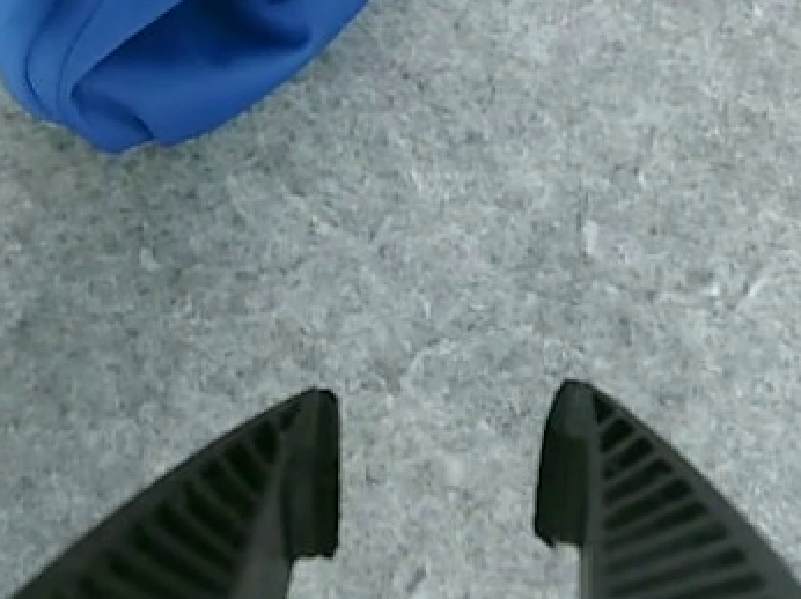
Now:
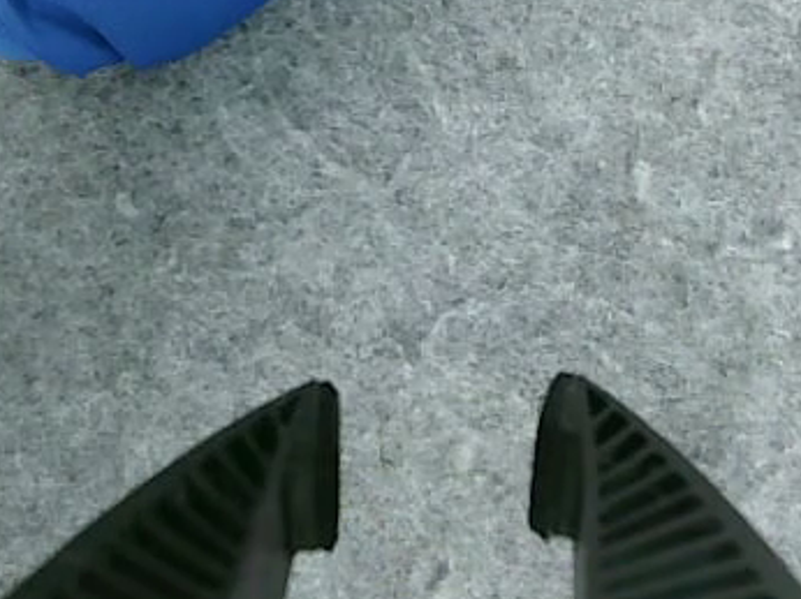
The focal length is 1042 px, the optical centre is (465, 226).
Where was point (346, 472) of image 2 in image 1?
[342, 483]
